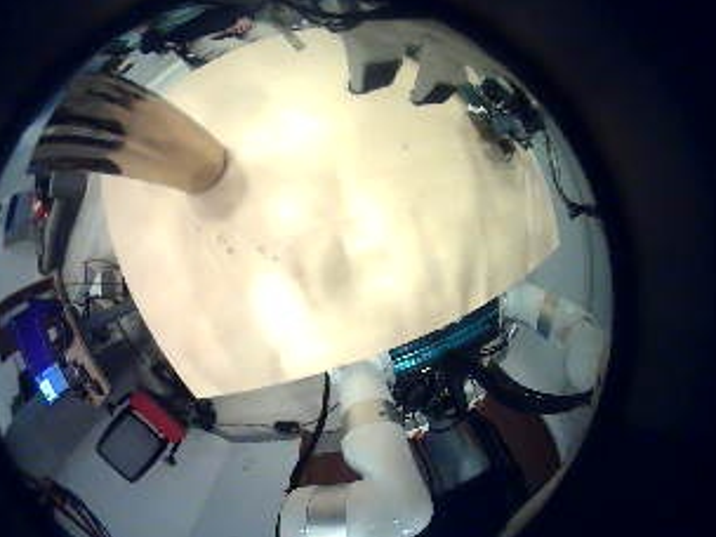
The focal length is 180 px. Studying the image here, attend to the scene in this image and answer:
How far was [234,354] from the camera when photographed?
25.0 cm

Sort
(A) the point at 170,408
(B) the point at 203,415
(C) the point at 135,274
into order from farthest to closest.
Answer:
(B) the point at 203,415 > (A) the point at 170,408 > (C) the point at 135,274

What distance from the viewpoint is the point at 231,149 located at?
0.706ft

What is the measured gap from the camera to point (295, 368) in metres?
0.280

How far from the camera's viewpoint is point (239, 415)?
0.937 metres

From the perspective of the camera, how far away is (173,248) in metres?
0.201

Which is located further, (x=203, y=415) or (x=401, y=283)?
(x=203, y=415)

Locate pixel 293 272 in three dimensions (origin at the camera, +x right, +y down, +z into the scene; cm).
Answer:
(-9.8, 0.4, 26.0)

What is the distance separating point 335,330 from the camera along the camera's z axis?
11.30 inches

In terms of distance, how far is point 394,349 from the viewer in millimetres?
377

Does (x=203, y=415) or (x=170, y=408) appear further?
(x=203, y=415)

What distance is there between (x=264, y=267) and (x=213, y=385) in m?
0.314

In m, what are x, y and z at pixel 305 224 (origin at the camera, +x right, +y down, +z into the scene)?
(-0.075, -0.067, 0.257)

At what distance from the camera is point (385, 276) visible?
29.4 cm

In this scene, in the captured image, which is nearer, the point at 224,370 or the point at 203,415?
the point at 224,370

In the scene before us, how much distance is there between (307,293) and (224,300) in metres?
0.148

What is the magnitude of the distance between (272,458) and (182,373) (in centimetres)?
145.3

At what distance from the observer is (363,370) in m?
0.310

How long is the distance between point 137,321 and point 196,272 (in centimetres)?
153.5

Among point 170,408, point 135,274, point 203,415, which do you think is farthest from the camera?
point 203,415

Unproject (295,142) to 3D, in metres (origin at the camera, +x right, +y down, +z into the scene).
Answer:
(-0.078, -0.202, 0.240)

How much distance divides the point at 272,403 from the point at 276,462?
1.807 ft

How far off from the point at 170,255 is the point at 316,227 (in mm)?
276
